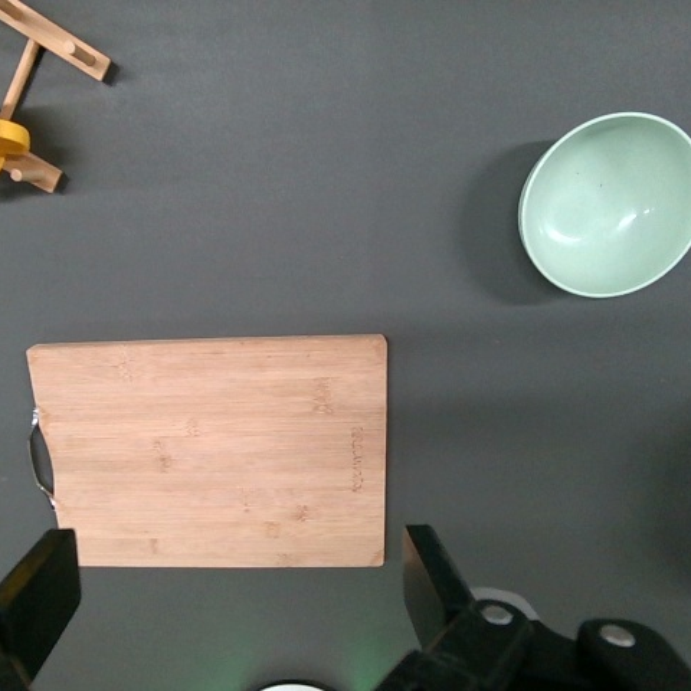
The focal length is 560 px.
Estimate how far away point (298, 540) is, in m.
0.559
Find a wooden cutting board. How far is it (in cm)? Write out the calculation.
Pixel: (213, 452)
Edge pixels: (51, 455), (385, 450)
Size in pixels = √((385 - 51)² + (455 - 450)²) = 334 px
Physical size ≈ 32.5 cm
Distance from the camera = focal length × physical size / size in pixels = 560 × 32.5 / 334 = 54.5 cm
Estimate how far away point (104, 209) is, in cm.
49.0
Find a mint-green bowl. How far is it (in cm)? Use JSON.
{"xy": [613, 202], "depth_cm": 45.7}
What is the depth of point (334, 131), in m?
0.462
